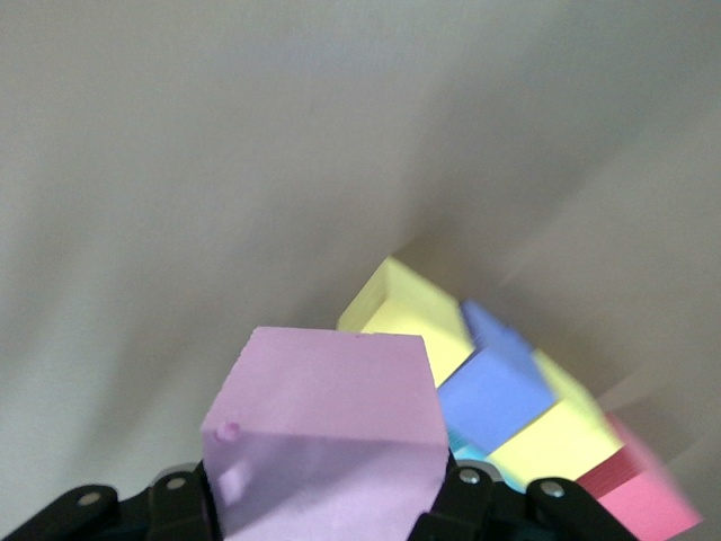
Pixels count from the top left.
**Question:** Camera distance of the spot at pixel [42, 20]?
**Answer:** 24.2 centimetres

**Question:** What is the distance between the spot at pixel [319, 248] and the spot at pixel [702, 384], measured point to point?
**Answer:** 30.0 centimetres

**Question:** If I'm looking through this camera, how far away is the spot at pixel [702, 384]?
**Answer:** 32.1 centimetres

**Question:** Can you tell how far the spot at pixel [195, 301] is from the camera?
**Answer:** 31.0 centimetres

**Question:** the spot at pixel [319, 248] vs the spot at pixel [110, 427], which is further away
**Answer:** The spot at pixel [110, 427]

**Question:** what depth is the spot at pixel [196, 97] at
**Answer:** 25.6 centimetres

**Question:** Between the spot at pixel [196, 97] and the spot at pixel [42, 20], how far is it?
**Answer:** 9.0 centimetres

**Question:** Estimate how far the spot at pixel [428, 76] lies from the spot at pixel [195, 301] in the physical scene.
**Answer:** 21.5 centimetres

